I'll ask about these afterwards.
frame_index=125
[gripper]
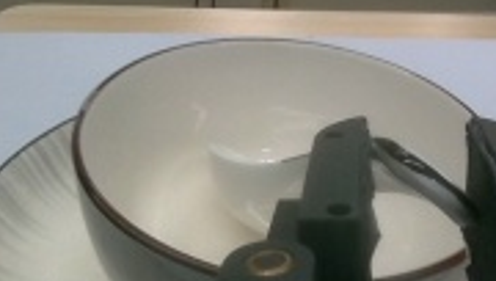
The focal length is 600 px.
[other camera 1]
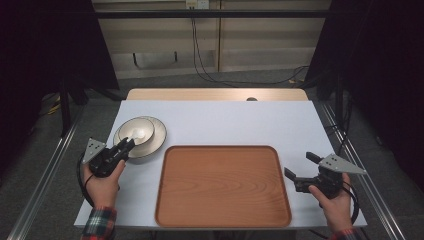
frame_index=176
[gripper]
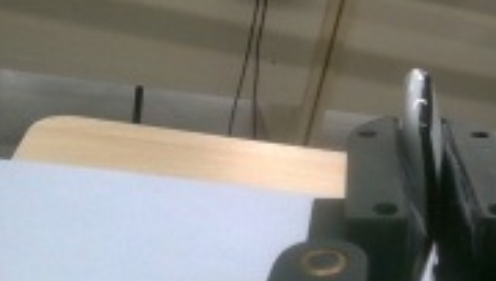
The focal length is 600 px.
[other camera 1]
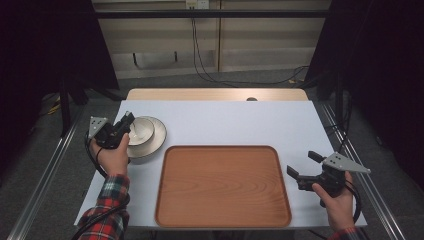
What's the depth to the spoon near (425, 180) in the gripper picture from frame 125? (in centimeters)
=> approximately 9.2 cm
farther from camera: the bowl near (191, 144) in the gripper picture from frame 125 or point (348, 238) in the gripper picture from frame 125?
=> the bowl near (191, 144) in the gripper picture from frame 125
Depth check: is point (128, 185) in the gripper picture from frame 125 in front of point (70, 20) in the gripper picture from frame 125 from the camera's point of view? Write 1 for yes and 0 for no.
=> 1
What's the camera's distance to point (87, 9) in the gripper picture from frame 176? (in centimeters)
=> approximately 131.9 cm
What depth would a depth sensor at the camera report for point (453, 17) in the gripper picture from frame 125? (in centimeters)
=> approximately 50.3 cm
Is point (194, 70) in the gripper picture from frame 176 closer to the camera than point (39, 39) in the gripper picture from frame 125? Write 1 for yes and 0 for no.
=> 0
